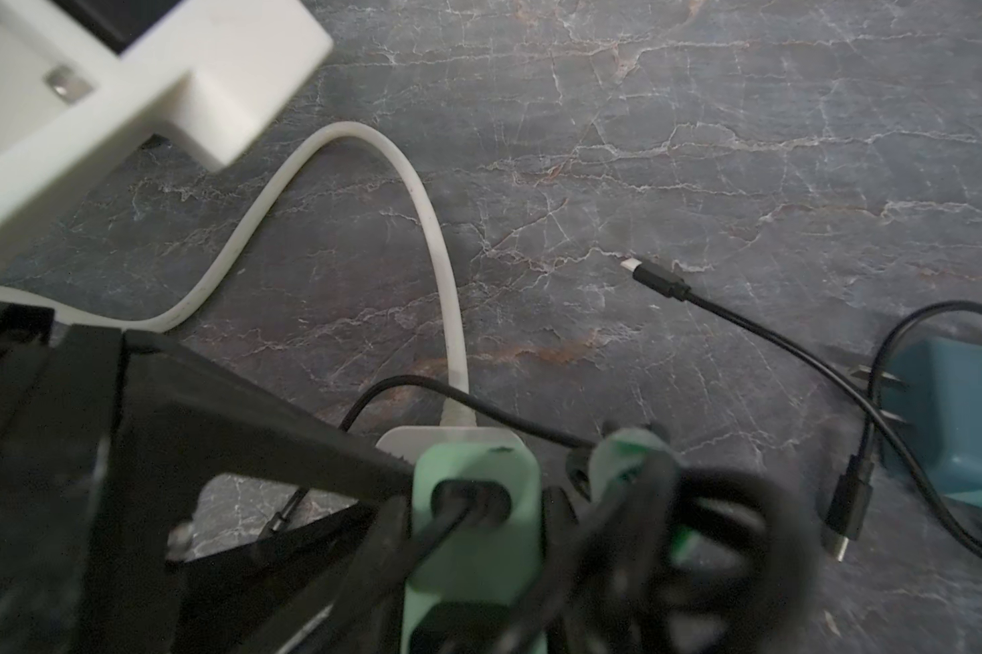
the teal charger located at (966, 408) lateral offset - right 148 millimeters
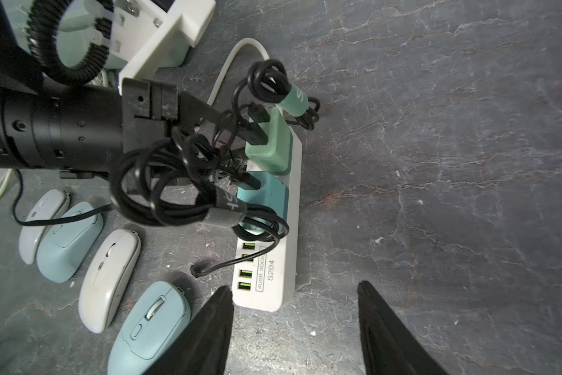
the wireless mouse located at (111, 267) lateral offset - left 216 millimeters
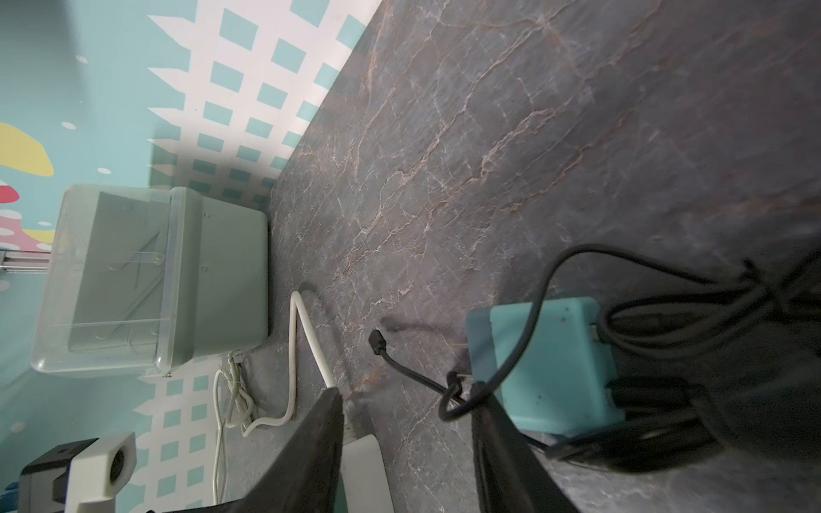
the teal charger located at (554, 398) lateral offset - right 50 millimeters
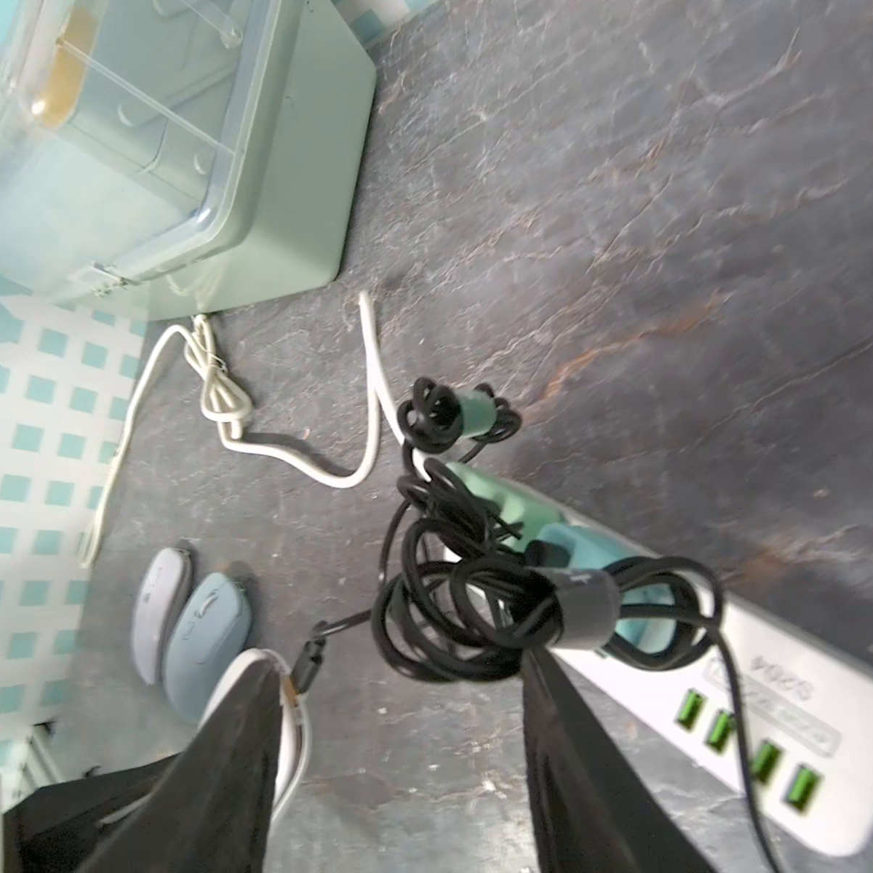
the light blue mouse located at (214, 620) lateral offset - left 138 millimeters
